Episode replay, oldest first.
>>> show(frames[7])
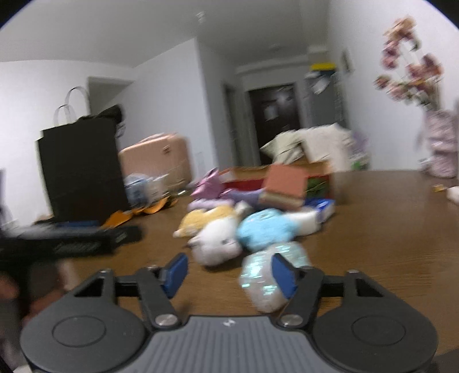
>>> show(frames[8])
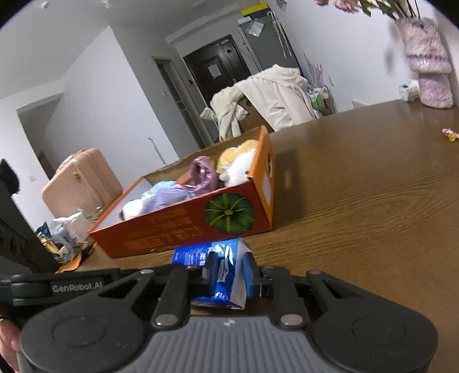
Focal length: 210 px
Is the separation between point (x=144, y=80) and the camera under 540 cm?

yes

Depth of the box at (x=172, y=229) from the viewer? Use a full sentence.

The image puts the box at (x=172, y=229) at a depth of 27.3 cm.

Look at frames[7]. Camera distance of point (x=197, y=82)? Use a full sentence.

Measured from the camera, point (x=197, y=82) is 277.4 cm away.

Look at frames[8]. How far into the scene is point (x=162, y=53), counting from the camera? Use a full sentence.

As far as I can tell, point (x=162, y=53) is 308.5 cm from the camera.

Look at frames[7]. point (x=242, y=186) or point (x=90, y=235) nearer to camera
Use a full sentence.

Comparing point (x=242, y=186) and point (x=90, y=235), the smaller distance from the camera belongs to point (x=90, y=235).

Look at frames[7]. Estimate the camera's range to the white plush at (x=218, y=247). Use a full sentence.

The distance from the camera to the white plush at (x=218, y=247) comes out to 27.3 cm.

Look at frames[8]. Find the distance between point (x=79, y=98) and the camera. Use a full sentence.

The distance from the camera to point (x=79, y=98) is 241.4 cm.

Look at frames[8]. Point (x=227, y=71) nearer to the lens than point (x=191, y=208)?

no

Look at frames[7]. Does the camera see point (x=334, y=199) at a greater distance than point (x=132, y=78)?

no

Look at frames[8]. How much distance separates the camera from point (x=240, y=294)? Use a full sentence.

Measured from the camera, point (x=240, y=294) is 13.3 cm away.

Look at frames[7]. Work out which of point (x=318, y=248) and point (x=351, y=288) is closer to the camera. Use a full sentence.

In the comparison between point (x=318, y=248) and point (x=351, y=288), the closer to the camera is point (x=351, y=288).

